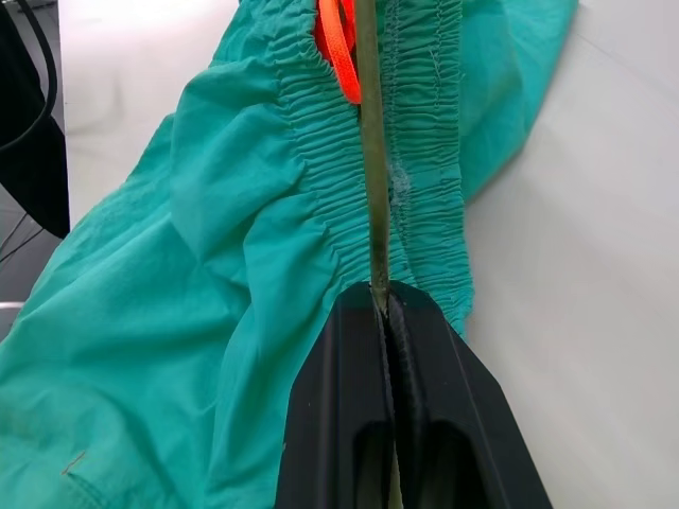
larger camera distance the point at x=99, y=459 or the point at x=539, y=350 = point at x=539, y=350
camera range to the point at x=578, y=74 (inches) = 10.2
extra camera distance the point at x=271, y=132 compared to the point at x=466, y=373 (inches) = 2.7
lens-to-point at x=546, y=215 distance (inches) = 8.4
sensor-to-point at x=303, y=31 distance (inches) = 5.0
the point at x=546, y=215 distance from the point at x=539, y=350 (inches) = 2.9
